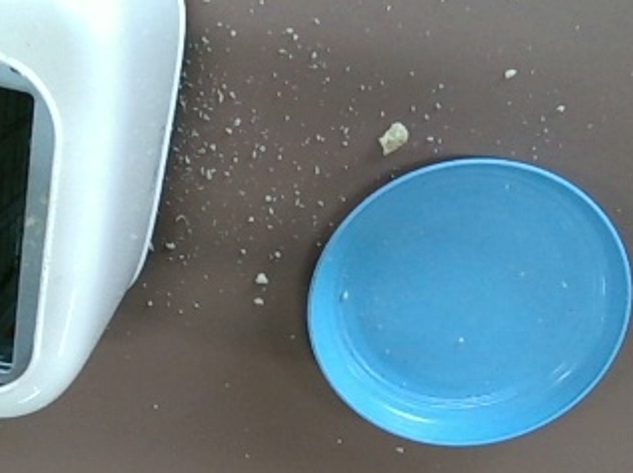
Input: Turning the image 90 degrees clockwise, in which half would the toaster land, top or bottom?
Output: top
Input: Pulling the toaster to centre it in the picture: is the leading edge its left or right side?
Output: right
